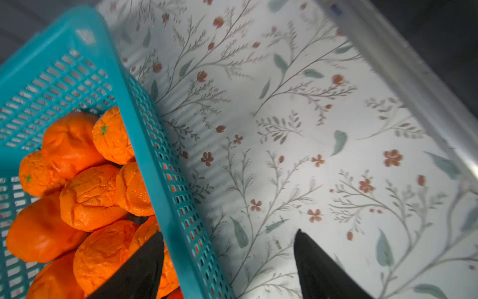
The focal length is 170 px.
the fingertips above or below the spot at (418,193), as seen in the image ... below
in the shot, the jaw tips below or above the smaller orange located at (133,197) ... below
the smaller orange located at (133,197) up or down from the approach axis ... down
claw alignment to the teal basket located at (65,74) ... left by 19.1 cm and up by 7.2 cm
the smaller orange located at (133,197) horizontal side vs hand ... left
